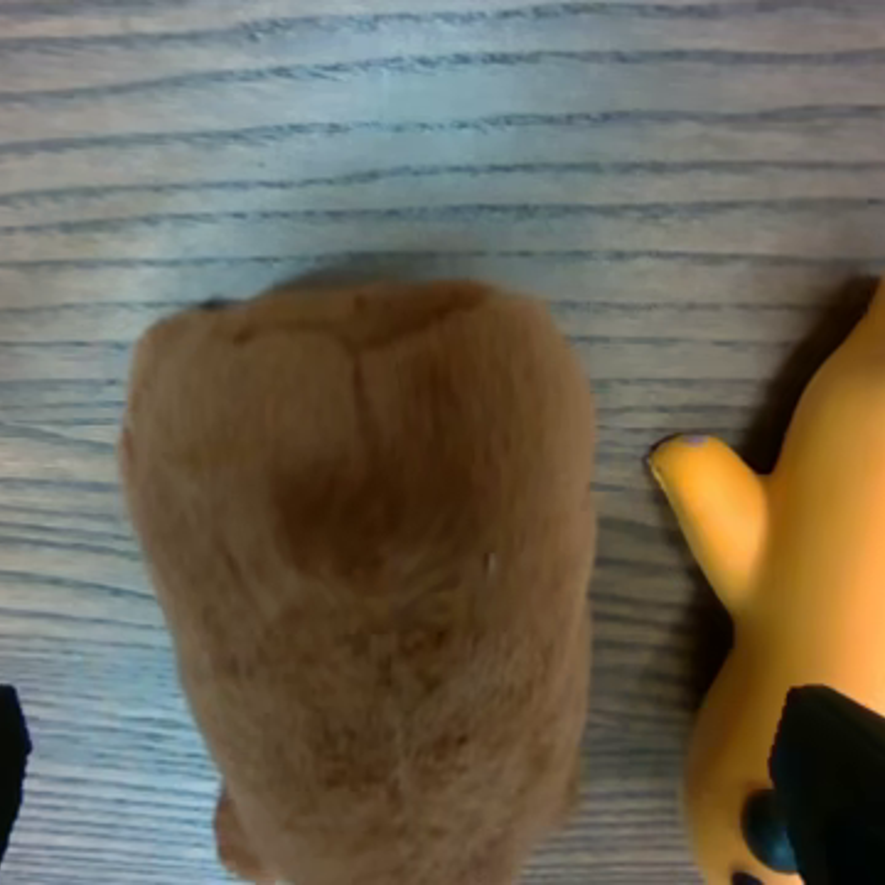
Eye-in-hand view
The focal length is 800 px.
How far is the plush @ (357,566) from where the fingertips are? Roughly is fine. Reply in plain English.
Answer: The straight-line distance between the gripper tips and the plush @ (357,566) is 2 centimetres.
